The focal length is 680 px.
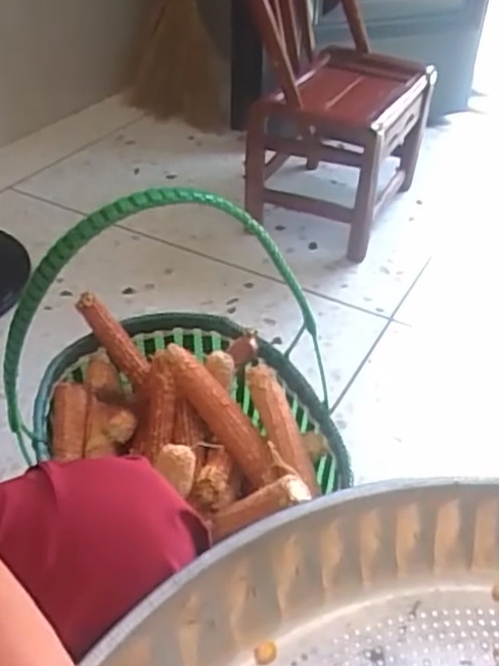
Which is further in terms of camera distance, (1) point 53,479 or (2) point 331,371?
(2) point 331,371

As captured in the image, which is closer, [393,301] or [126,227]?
[393,301]

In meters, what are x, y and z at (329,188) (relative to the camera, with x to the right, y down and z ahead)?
(0.198, -0.355, 1.646)

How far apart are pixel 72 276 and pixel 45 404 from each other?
56.6 centimetres

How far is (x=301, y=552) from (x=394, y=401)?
0.747 m

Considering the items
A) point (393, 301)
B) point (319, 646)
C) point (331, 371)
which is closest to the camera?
point (319, 646)

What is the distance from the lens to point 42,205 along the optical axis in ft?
5.182

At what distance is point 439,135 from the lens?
1.950m

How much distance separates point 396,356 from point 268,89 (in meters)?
0.587

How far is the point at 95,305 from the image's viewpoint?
0.826m

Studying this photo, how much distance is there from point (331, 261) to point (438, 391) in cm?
34.8

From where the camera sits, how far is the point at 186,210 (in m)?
1.529

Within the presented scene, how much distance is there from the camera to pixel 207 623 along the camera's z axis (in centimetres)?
36.8

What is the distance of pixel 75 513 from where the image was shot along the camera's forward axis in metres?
0.345

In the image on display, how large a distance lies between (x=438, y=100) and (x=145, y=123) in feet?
2.660

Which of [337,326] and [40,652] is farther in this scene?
[337,326]

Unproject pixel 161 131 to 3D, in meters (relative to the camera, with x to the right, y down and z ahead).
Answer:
(-0.241, -0.550, 1.835)

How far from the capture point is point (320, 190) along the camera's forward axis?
1662 mm

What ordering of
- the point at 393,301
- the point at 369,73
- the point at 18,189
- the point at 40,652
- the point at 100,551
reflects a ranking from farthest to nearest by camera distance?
the point at 18,189 > the point at 369,73 > the point at 393,301 > the point at 100,551 > the point at 40,652

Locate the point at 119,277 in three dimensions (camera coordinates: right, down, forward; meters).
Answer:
(-0.251, -0.107, 1.315)

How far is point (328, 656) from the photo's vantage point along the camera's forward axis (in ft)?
1.269

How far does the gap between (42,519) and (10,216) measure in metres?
1.341

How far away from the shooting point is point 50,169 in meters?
1.711
